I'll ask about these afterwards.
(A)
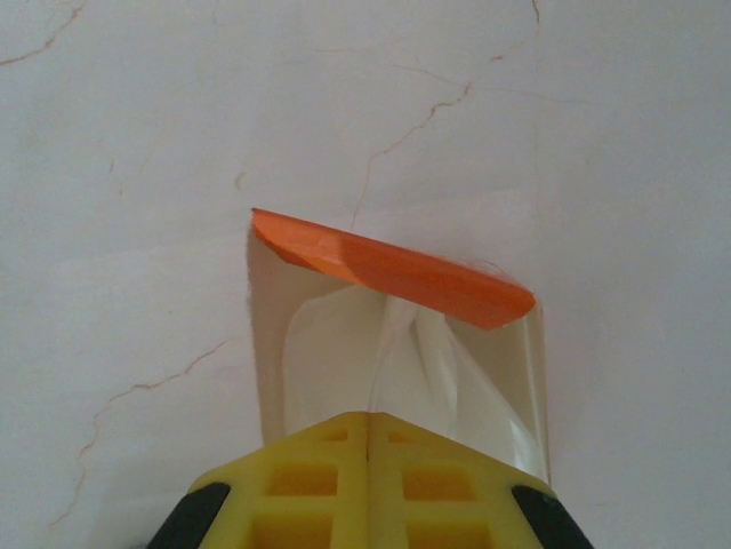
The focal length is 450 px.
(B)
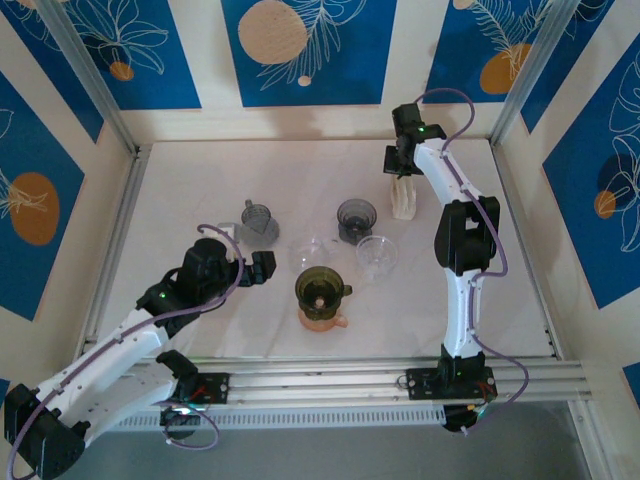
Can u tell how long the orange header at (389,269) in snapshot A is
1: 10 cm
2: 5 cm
2
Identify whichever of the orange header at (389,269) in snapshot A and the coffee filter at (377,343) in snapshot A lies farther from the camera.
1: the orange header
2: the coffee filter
2
